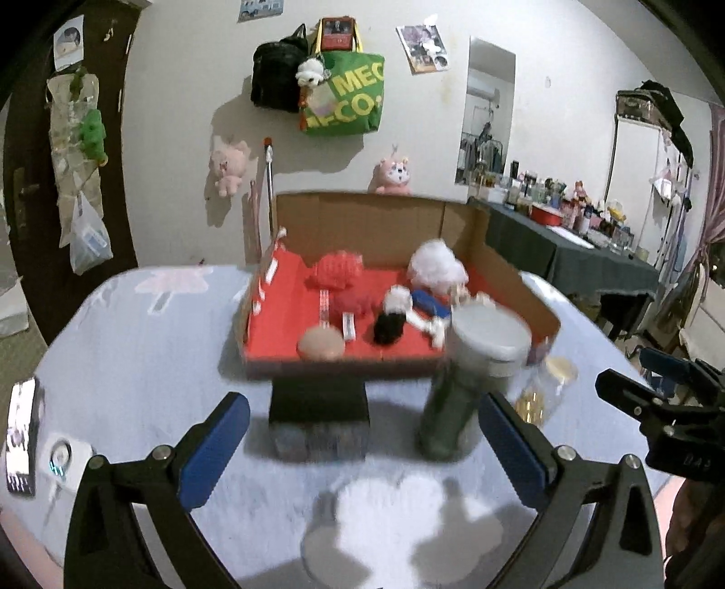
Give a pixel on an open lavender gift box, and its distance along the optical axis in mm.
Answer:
I don't see an open lavender gift box.
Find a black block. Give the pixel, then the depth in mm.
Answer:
x=316, y=416, 171 millimeters
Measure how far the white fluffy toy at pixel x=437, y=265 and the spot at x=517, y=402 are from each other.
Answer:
About 242 millimeters.
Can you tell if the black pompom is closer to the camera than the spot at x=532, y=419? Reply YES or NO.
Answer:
NO.
